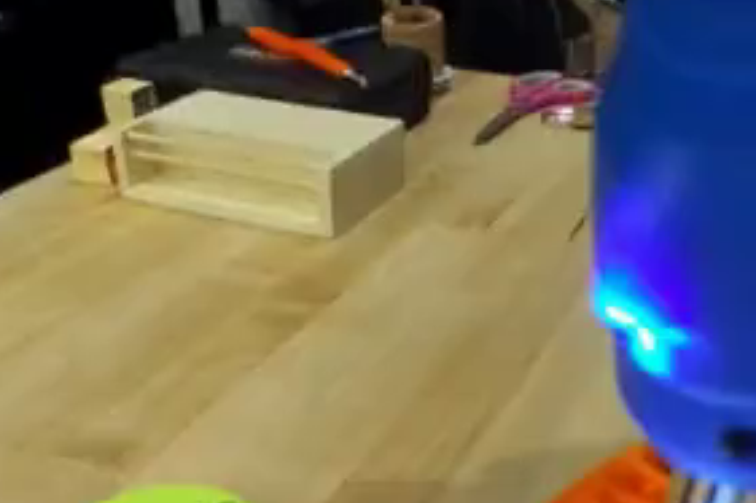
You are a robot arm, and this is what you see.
**Question:** Tell me the actual length of the wooden block at 230,157. Use centimetres. Number only.
**Answer:** 21.5

**Question:** Which of these two is further from the camera: the wooden block at 230,157, the screwdriver?
**Answer:** screwdriver

